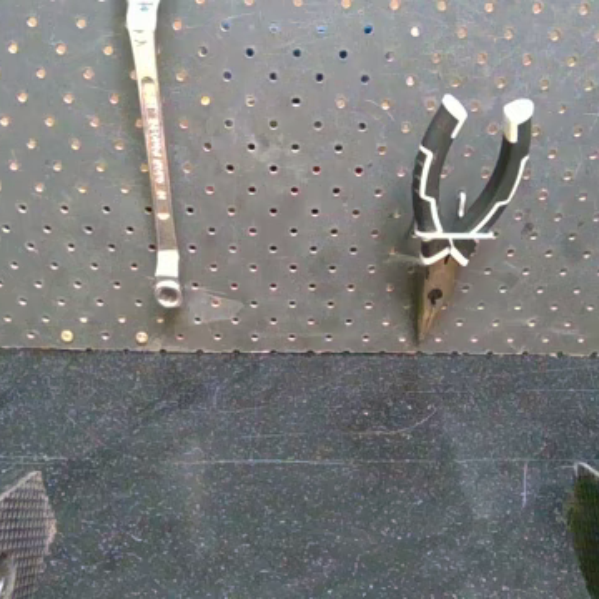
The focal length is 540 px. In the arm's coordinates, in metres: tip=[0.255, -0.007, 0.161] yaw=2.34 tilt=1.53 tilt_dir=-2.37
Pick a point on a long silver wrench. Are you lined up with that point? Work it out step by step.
Long silver wrench: at (157, 150)
Where the gripper would land if it went straight down: below the picture
Offset right in the picture ≈ -0.096 m
Offset up in the picture ≈ 0.237 m
Picture right, in the arm's axes = (cos(yaw), sin(yaw)) = (cos(2.34), sin(2.34)) = (-0.696, 0.718)
Picture up, in the arm's axes = (-sin(yaw), cos(yaw)) = (-0.718, -0.696)
Move = offset right · picture right + offset up · picture up = -0.096 · (-0.696, 0.718) + 0.237 · (-0.718, -0.696) = (-0.103, -0.234) m
New position = tip + move = (0.255, -0.007) + (-0.103, -0.234) = (0.152, -0.241) m
Distance to move = √((-0.103)² + (-0.234)²) = 0.256 m
Lined up (within 0.02 m)? 0.256 ≥ 0.02, so no
